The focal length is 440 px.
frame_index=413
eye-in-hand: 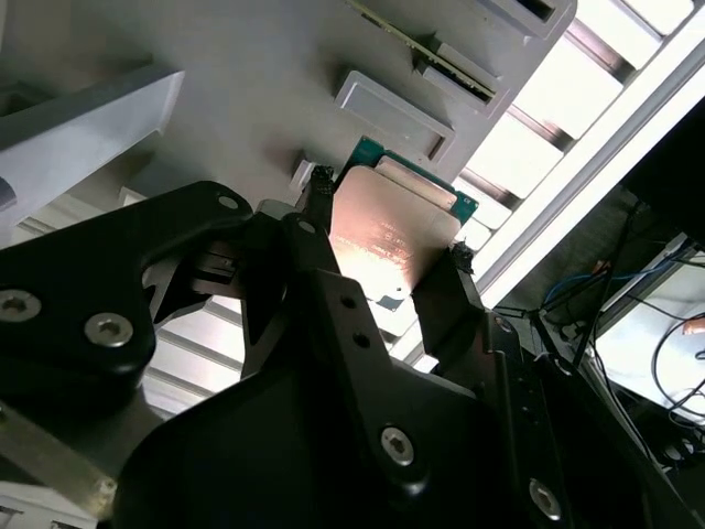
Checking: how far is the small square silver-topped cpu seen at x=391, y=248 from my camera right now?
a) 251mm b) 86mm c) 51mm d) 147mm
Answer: d)
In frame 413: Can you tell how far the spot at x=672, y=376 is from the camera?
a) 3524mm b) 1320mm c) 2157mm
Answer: b)
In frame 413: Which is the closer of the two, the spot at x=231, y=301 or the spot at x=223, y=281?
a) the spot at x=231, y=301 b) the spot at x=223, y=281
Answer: b)
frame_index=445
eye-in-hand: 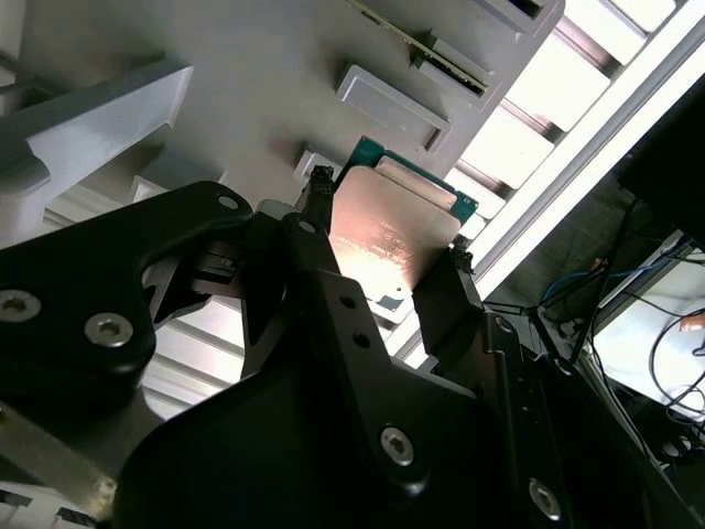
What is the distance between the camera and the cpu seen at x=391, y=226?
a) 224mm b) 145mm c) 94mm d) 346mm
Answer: b)
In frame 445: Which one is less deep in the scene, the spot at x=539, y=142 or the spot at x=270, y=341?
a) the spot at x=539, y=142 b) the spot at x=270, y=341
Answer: b)
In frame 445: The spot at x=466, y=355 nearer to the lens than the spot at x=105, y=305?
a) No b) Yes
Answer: a)
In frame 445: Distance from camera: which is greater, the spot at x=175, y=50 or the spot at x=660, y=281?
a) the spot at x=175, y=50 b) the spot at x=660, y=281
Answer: b)
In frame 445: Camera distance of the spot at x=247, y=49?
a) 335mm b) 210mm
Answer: b)
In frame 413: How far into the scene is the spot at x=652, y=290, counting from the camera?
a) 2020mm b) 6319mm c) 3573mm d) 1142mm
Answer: d)
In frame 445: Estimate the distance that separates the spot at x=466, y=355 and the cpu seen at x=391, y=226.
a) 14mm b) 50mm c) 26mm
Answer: b)
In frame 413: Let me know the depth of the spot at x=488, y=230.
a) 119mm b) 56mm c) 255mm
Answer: c)
